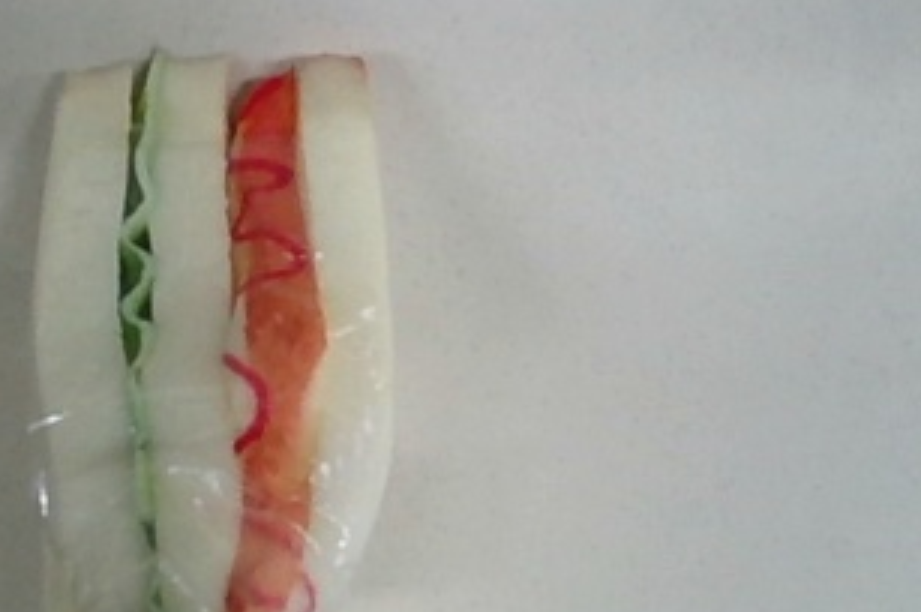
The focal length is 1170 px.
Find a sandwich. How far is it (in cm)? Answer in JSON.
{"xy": [211, 391], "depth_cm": 14.3}
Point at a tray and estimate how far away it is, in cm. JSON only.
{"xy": [832, 364], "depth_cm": 22.9}
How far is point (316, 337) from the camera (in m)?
0.15
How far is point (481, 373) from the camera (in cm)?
21.7
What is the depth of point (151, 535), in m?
0.13
